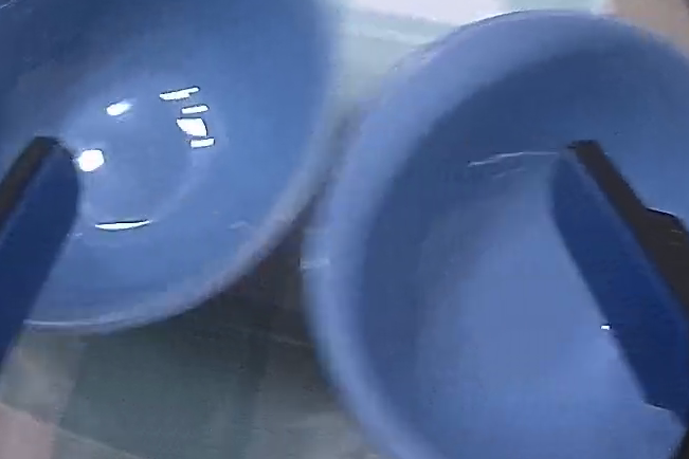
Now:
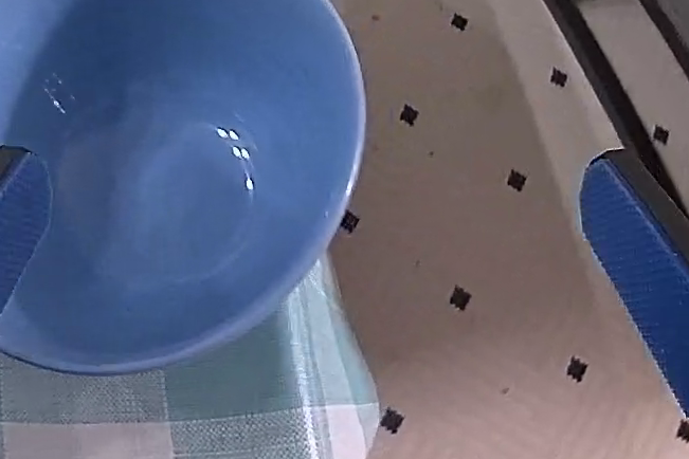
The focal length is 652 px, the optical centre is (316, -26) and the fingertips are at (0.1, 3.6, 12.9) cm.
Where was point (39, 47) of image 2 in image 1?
[456, 101]
